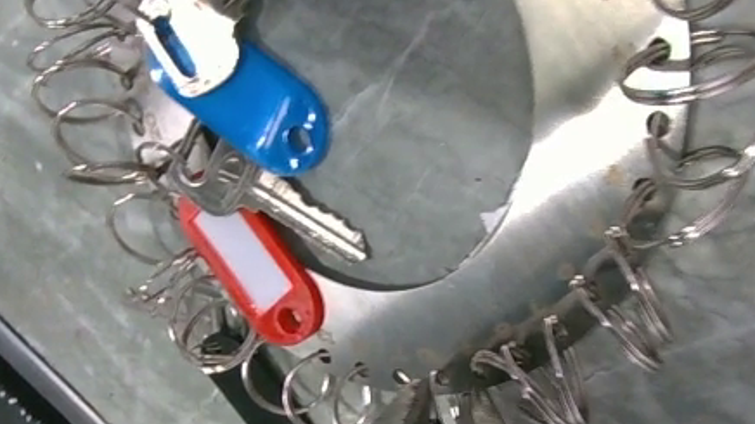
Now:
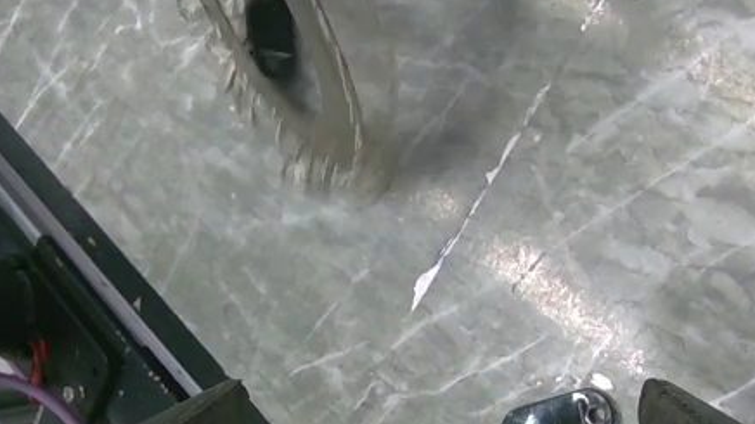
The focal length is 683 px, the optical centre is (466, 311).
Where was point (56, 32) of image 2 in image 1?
out of view
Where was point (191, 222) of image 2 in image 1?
out of view
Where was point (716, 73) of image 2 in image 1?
out of view
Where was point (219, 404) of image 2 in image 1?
on the gripper
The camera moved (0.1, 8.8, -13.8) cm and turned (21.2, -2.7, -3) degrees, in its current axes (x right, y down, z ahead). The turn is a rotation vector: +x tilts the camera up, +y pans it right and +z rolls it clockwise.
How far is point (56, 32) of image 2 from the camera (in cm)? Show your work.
Same point in image 1: out of view, so can't triangulate
Depth by eye ≈ 42.6 cm
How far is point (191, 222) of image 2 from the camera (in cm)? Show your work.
Same point in image 1: out of view, so can't triangulate
Depth by eye ≈ 37.1 cm
